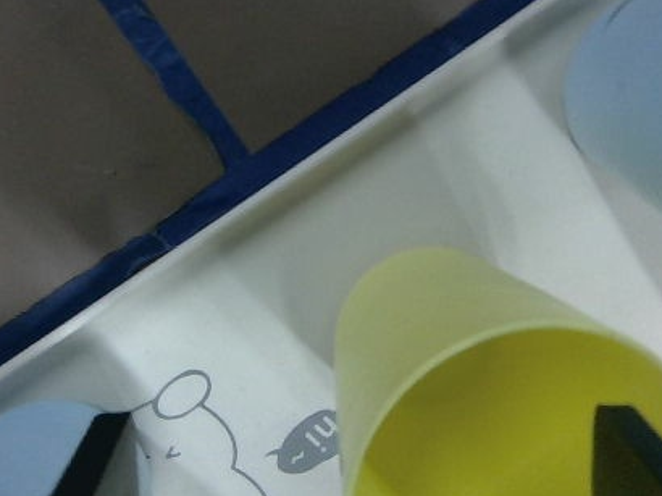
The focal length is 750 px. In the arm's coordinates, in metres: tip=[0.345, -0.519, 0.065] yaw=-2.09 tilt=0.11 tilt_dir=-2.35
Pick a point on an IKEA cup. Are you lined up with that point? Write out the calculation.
IKEA cup: pixel (475, 380)
Where the gripper would land: (359, 425)
Gap right in the image ~ 0.046 m
Gap up in the image ~ -0.020 m (measured in the arm's xy plane; from this camera angle, the point appears above the landing spot)
Image right, in the arm's axes = (cos(yaw), sin(yaw)) = (cos(-2.09), sin(-2.09)) = (-0.496, -0.868)
Image up, in the arm's axes = (-sin(yaw), cos(yaw)) = (0.868, -0.496)
Move = gap right * image right + gap up * image up = 0.046 * (-0.496, -0.868) + (-0.020) * (0.868, -0.496) = (-0.040, -0.030) m
Target = tip + move = (0.345, -0.519) + (-0.040, -0.030) = (0.305, -0.549) m
Length of the move = sqrt((-0.040)**2 + (-0.030)**2) = 0.050 m
Lined up (within 0.02 m)? 0.050 >= 0.02, so no
